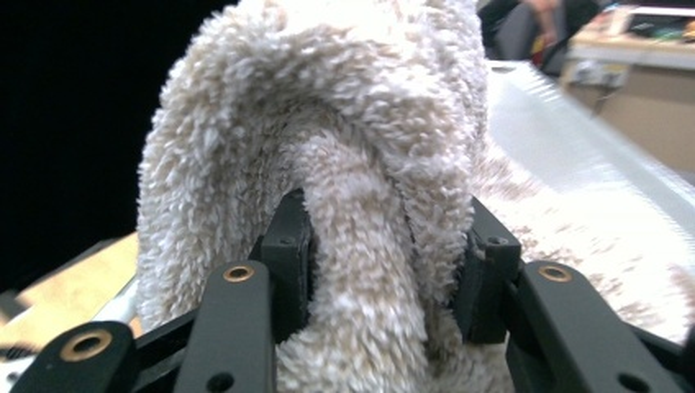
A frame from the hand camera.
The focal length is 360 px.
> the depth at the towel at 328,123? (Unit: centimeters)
8.1 centimeters
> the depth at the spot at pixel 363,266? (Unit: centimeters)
7.4 centimeters
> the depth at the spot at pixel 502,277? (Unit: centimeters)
7.2 centimeters
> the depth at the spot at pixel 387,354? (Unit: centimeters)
7.0 centimeters
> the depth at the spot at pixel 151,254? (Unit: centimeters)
9.0 centimeters
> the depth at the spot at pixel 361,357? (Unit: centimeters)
6.9 centimeters
